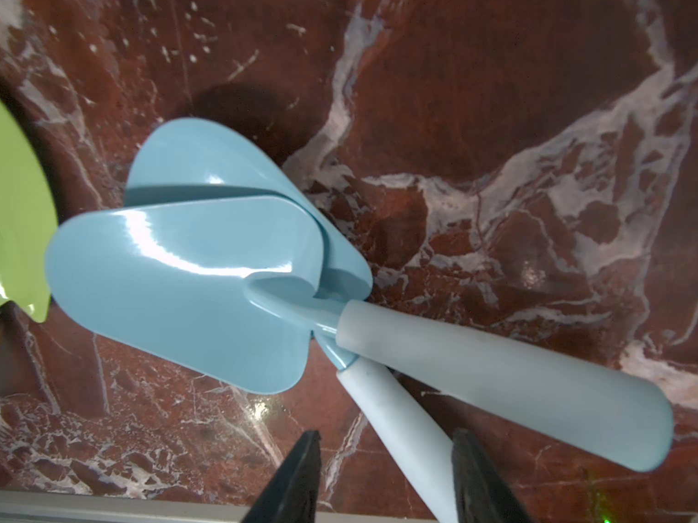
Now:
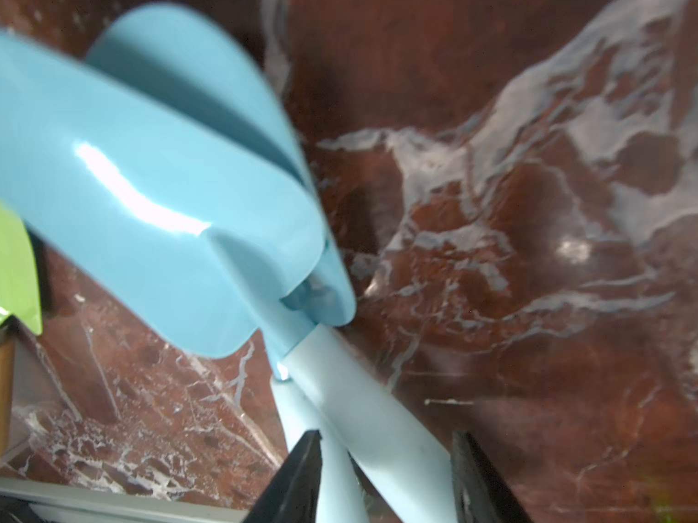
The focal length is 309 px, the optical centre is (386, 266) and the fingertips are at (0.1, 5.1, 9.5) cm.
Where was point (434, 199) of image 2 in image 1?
[449, 231]
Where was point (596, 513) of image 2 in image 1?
[548, 487]
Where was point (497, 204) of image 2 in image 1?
[495, 239]
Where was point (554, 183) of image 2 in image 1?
[537, 228]
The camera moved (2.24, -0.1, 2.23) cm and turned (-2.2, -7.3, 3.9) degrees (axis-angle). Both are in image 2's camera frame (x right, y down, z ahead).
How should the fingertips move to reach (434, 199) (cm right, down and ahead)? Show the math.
Match in image 1: (449, 231)
Lens distortion: small
Corrected for the turn = (449, 231) rotated by (2.2, 7.3, -3.9) degrees = (489, 212)
Disparity in x = 489 - 434 = 55 px
Pixels from centre = 489 - 386 = 103 px
Depth = (focal length * move right - pixels from centre * move ahead) / disparity = (309 * 2.24 - 103 * 2.23) / 55 = (692.16 - 229.69) / 55 = 462.47 / 55 = 8.4 cm
Right of the camera = (x - centre x) * depth / focal length = (434 - 386) * 8.4 / 309 = 1.3 cm
Down from the camera = (y - centre y) * depth / focal length = (199 - 266) * 8.4 / 309 = -1.8 cm
From the fingertips = (right, down, depth) - fingertips = (1.3, -1.8, 8.4) - (0.1, 5.1, 9.5) = (1.2, -6.9, -1.1) cm
Is that point where the fingertips would close? no
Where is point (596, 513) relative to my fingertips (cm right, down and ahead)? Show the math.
Match in image 1: (548, 487)
Lens distortion: small
Corrected for the turn = (548, 487) rotated by (2.2, 7.3, -3.9) degrees = (612, 473)
Disparity in y = 473 - 513 = -40 px
Pixels from centre = 473 - 266 = 207 px
Depth = (focal length * move down - pixels from centre * move ahead) / disparity = (309 * (-0.1) - 207 * 2.23) / (-40) = (-30.9 - 461.61) / (-40) = -492.51 / (-40) = 12.3 cm
Right of the camera ~ 8.4 cm
Down from the camera ~ 9.2 cm
From the fingertips = (right, down, depth) - fingertips = (8.4, 9.2, 12.3) - (0.1, 5.1, 9.5) = (8.3, 4.1, 2.8) cm
Is that point where the fingertips would close? no
